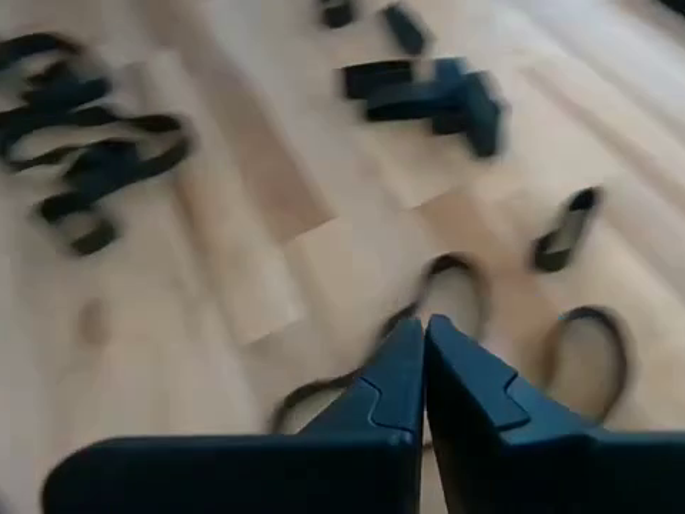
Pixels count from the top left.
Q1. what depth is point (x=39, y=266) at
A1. 30 cm

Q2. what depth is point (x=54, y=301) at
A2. 29 cm

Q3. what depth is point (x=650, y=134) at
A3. 29 cm

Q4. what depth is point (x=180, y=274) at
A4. 28 cm

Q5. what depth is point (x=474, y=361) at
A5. 8 cm

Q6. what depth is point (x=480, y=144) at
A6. 29 cm

